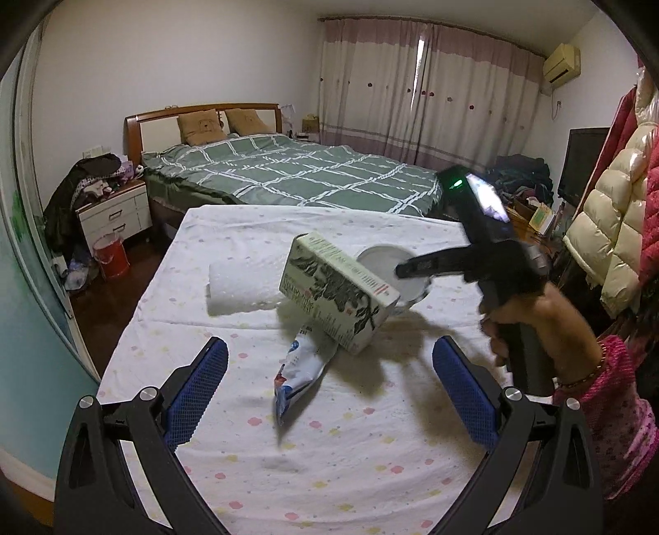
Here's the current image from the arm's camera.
<question>Could you estimate how far the spot at pixel <279, 100> is from the camera in m? No need to be exact.</question>
<answer>2.6</answer>
<question>Need depth of the spot at pixel <353, 140> from the camera. In m, please. No need to be exact.</question>
<answer>3.0</answer>
<question>How far apart, point to point, are the spot at pixel <460, 156> and the spot at pixel <302, 335> in m? No need to be exact.</question>
<answer>3.0</answer>
<question>Calculate the distance from the spot at pixel <354, 288> to the spot at pixel <299, 169>. In m, please. No need to be exact.</question>
<answer>1.5</answer>
<question>Do you think the spot at pixel <382, 473> or the spot at pixel <302, 335> is closer to the camera?</question>
<answer>spot at pixel <382, 473></answer>
<question>Say the depth of the spot at pixel <460, 156>. In m, please. No need to be exact.</question>
<answer>2.4</answer>
<question>Is the spot at pixel <354, 288> less than 0.1 metres out from the lens? Return a boolean.</question>
<answer>false</answer>
